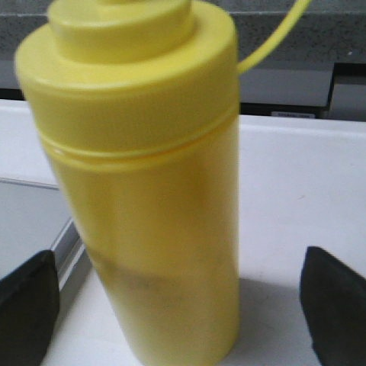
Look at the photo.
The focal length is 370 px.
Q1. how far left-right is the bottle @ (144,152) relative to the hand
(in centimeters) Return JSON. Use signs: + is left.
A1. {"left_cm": 1.2}

